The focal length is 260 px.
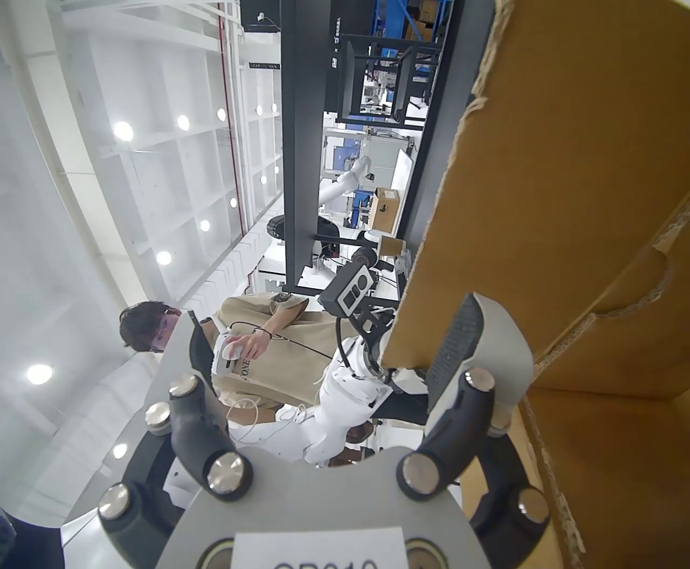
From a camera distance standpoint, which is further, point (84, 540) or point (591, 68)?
point (84, 540)

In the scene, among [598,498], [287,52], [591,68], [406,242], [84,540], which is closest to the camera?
[591,68]

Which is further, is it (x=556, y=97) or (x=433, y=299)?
(x=433, y=299)

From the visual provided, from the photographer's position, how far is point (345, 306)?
0.969 feet

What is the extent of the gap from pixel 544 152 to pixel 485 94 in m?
0.044

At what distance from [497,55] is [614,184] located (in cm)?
9.0

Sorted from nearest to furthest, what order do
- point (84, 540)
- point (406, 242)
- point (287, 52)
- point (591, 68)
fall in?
point (591, 68)
point (84, 540)
point (287, 52)
point (406, 242)

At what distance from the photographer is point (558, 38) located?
0.337 ft

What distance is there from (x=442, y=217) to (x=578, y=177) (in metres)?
0.074

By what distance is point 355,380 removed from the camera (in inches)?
15.95

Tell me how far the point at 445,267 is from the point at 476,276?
23mm

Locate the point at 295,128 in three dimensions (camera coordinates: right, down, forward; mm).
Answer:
(-87, -308, 506)

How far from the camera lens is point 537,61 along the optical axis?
0.111 m

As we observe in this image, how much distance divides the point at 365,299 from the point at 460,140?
0.689ft

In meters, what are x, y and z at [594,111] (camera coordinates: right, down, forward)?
(0.123, -0.084, 0.113)

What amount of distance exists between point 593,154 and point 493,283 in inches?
3.71

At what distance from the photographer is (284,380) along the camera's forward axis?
2.627 ft

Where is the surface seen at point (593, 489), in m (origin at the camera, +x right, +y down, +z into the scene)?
(0.179, 0.143, 0.166)

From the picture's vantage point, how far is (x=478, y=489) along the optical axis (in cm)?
23.9

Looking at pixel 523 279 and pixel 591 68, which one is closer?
pixel 591 68

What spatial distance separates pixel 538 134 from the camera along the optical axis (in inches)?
5.06

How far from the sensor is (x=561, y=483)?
0.169 metres

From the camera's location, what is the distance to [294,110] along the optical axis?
19.18 inches
